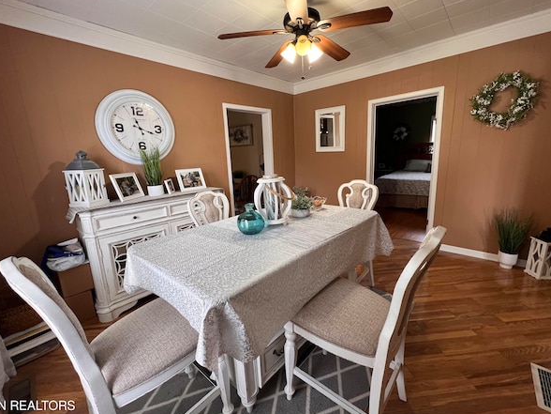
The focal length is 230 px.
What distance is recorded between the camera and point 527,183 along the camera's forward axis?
7.62 ft

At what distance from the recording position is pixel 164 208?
2.23 meters

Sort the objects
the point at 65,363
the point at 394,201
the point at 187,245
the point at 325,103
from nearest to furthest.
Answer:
the point at 187,245 < the point at 65,363 < the point at 325,103 < the point at 394,201

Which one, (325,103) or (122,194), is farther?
(325,103)

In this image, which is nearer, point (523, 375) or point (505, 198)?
point (523, 375)

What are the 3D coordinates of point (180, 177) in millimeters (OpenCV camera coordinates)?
(-1067, -331, 2603)

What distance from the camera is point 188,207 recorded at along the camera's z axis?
6.38ft

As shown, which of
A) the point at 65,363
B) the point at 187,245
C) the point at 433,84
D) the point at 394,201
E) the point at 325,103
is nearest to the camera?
the point at 187,245

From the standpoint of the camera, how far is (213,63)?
9.36 ft

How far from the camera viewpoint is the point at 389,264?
268 centimetres

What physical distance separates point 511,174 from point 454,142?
0.64m

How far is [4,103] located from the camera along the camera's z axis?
174 centimetres

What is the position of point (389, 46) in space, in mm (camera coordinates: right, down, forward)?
(1325, -1865, 2593)

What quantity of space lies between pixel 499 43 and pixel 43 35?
13.6 feet

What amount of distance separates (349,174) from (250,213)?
103 inches

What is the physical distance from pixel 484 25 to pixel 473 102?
0.71 meters

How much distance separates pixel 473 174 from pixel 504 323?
5.38 feet

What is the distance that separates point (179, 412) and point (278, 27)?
2.99 meters

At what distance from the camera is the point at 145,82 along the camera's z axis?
2.40 meters

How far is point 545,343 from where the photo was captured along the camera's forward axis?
1541 millimetres

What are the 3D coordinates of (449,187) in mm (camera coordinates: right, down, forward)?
(2155, -247, 2796)

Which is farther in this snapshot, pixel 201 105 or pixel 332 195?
pixel 332 195

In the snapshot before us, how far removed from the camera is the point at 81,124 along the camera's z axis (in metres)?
2.07
